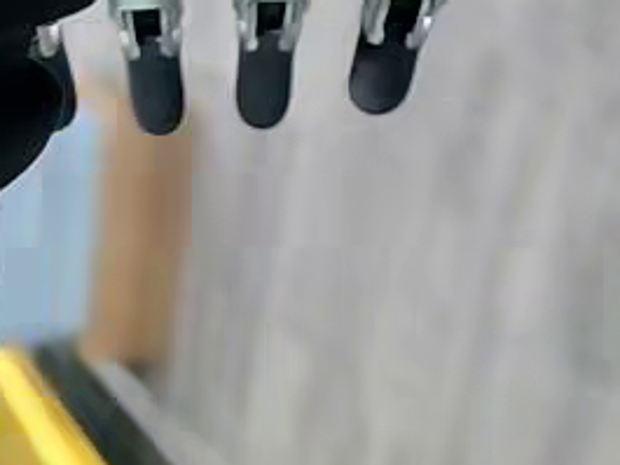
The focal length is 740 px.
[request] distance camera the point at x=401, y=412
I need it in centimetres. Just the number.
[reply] 72.2
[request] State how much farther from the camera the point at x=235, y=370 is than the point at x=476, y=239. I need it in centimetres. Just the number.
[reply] 30.9
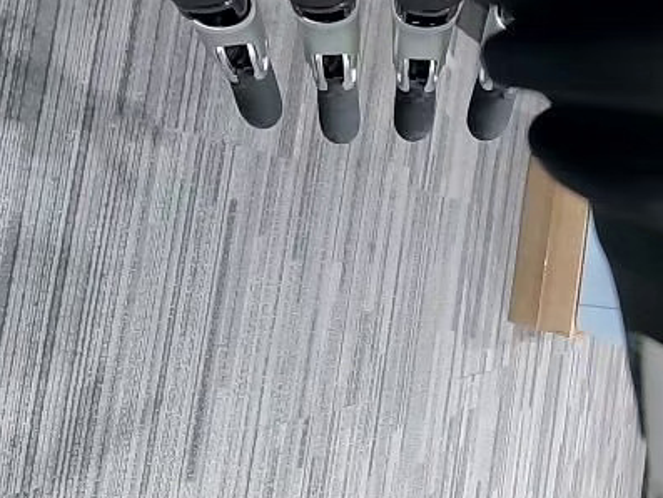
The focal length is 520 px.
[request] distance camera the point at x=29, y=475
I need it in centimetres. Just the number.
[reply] 49.9
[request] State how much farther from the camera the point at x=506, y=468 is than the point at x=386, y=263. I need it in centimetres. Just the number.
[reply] 32.8
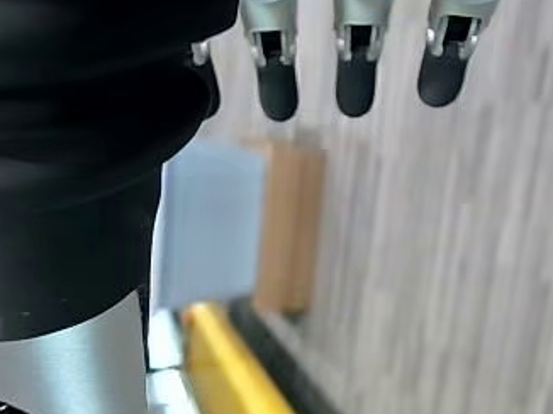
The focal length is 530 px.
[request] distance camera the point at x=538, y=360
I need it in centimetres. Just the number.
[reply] 63.5
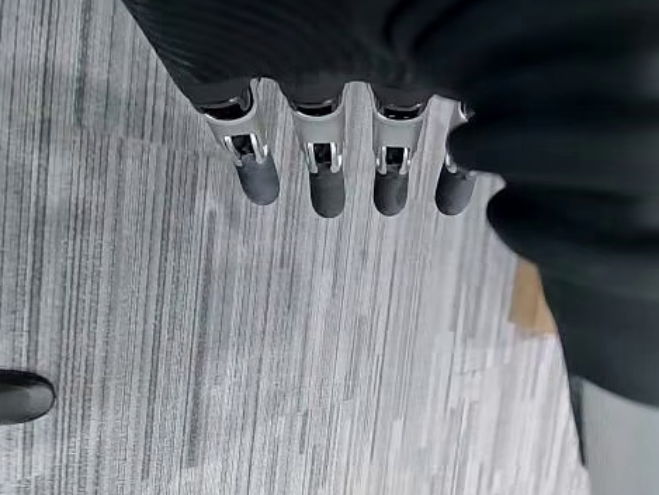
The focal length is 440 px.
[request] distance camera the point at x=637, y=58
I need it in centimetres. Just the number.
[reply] 4.9
